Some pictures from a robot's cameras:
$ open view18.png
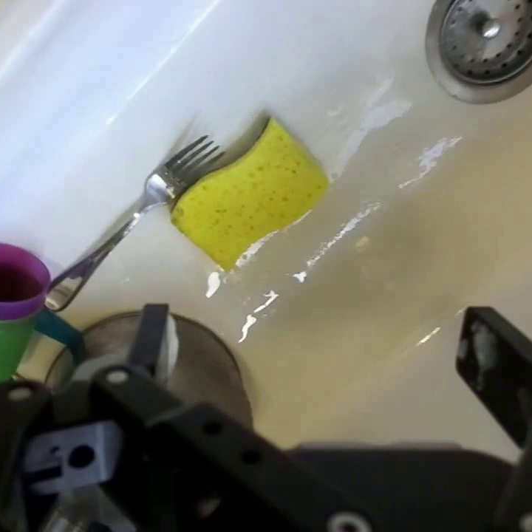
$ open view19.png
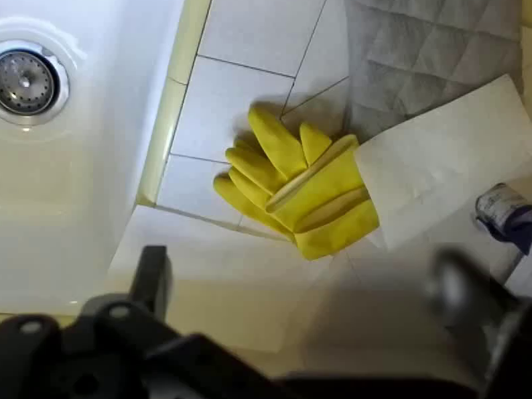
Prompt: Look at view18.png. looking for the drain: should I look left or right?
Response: right

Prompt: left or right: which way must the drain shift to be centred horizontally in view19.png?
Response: right

